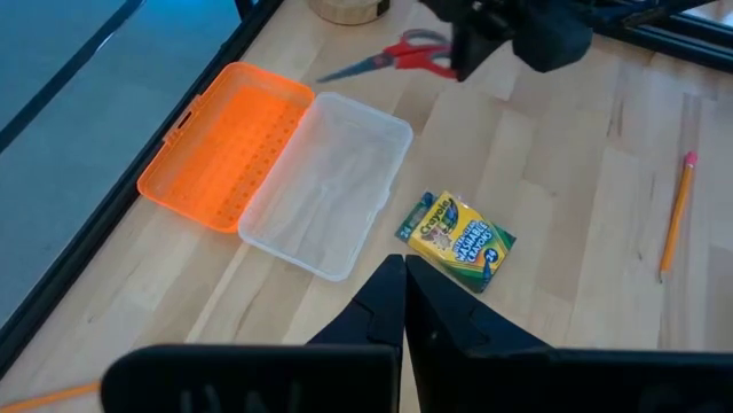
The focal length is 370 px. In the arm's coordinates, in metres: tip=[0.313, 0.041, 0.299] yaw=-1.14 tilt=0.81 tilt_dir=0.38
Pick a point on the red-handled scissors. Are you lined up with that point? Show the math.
Red-handled scissors: pixel (424, 46)
Going straight down, the gripper lands at: (365, 359)
Offset right in the picture: about 0.055 m
Offset up in the picture: about 0.303 m
Picture right, in the arm's axes = (cos(yaw), sin(yaw)) = (cos(-1.14), sin(-1.14)) = (0.418, -0.909)
Picture up, in the arm's axes = (-sin(yaw), cos(yaw)) = (0.909, 0.418)
Move = offset right * picture right + offset up * picture up = 0.055 * (0.418, -0.909) + 0.303 * (0.909, 0.418) = (0.298, 0.077) m
Target = tip + move = (0.313, 0.041) + (0.298, 0.077) = (0.611, 0.118) m
Distance to move = sqrt(0.298^2 + 0.077^2) = 0.308 m
Lined up (within 0.02 m)? 0.308 >= 0.02, so no
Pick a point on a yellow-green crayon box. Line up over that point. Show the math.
Yellow-green crayon box: pixel (447, 231)
Going straight down, the gripper lands at: (365, 359)
Offset right in the picture: about 0.089 m
Offset up in the picture: about 0.131 m
Picture right, in the arm's axes = (cos(yaw), sin(yaw)) = (cos(-1.14), sin(-1.14)) = (0.418, -0.909)
Picture up, in the arm's axes = (-sin(yaw), cos(yaw)) = (0.909, 0.418)
Move = offset right * picture right + offset up * picture up = 0.089 * (0.418, -0.909) + 0.131 * (0.909, 0.418) = (0.156, -0.026) m
Target = tip + move = (0.313, 0.041) + (0.156, -0.026) = (0.469, 0.015) m
Distance to move = sqrt(0.156^2 + (-0.026)^2) = 0.158 m
Lined up before moving (within 0.02 m)? 0.158 >= 0.02, so no
